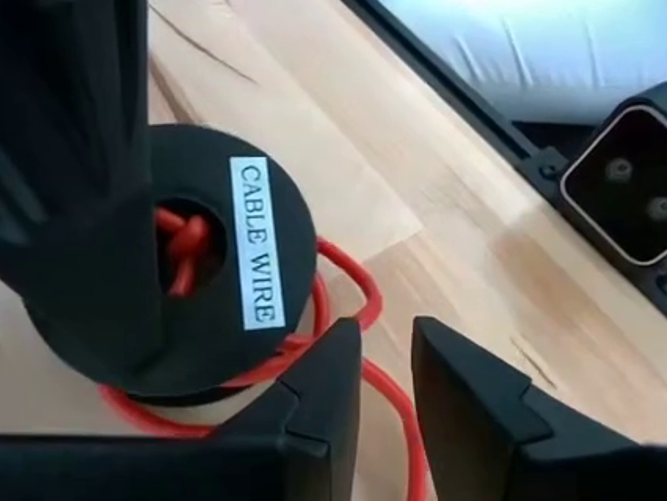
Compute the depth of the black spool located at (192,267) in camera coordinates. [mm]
124
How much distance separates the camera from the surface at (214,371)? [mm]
114
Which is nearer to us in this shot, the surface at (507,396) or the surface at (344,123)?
surface at (507,396)
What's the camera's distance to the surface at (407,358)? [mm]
154
